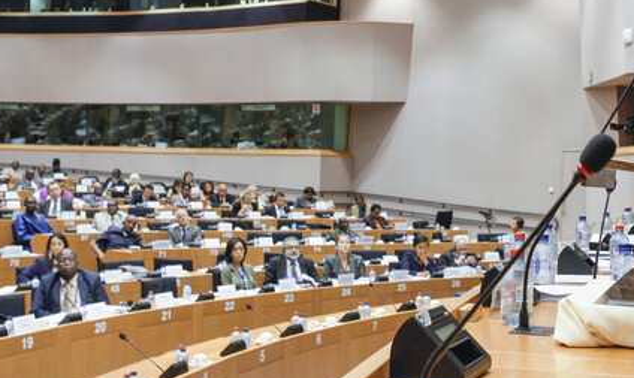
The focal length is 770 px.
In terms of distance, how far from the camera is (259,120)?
657 inches

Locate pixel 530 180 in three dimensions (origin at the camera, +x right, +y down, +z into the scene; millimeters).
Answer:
(3788, -150, 13429)

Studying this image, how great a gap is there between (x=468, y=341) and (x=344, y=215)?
11.0m

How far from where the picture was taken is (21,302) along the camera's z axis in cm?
561

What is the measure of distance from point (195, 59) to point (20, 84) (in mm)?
4296

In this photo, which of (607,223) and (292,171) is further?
(292,171)

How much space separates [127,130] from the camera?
18.1 meters

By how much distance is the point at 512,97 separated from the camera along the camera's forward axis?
1367 cm

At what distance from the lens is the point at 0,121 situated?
62.4 ft

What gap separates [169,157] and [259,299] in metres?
11.5

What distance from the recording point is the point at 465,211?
1432 cm

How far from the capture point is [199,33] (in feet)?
55.5

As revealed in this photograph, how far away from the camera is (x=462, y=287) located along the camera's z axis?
23.0 feet

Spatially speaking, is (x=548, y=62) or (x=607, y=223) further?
(x=548, y=62)

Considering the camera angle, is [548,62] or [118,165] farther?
[118,165]

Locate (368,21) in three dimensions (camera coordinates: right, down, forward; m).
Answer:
(1.04, -3.35, 15.29)

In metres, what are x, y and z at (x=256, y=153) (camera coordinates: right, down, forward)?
(-1.21, -0.75, 16.27)

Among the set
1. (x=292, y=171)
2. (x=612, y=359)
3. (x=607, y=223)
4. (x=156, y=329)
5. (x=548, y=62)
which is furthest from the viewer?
(x=292, y=171)

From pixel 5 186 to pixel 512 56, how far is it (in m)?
9.09

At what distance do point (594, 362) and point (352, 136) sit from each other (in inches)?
588

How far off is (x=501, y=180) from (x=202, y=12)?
7.73 meters

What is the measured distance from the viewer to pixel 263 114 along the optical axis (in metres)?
16.6

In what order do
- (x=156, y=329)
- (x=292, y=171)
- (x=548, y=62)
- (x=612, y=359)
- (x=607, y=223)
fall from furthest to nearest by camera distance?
1. (x=292, y=171)
2. (x=548, y=62)
3. (x=607, y=223)
4. (x=156, y=329)
5. (x=612, y=359)
